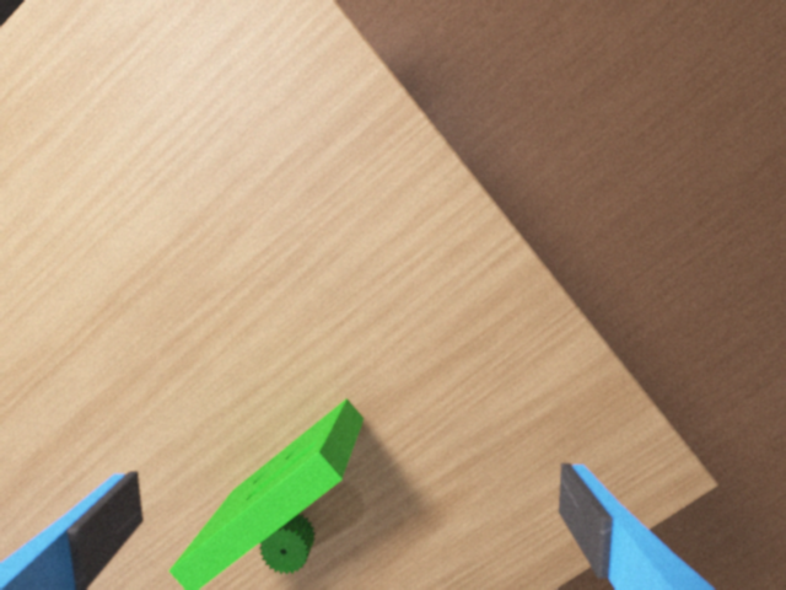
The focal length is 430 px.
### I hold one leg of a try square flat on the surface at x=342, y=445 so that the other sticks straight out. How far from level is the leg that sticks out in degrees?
0

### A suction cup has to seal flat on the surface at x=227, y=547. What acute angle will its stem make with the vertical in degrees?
0

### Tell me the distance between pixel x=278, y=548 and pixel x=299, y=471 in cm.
13.5

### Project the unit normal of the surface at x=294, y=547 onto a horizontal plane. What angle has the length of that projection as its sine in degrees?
1

